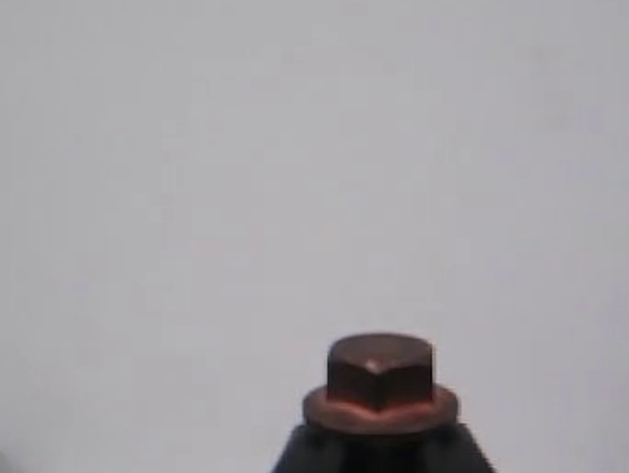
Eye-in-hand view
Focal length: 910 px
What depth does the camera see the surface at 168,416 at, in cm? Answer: Maybe 90.5 cm.
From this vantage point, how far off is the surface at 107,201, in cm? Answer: About 90.5 cm.
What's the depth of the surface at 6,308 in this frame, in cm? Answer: 94.8 cm from the camera.
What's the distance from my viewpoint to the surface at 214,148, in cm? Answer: Looks like 86.8 cm.
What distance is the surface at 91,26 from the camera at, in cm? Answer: The depth is 89.2 cm.
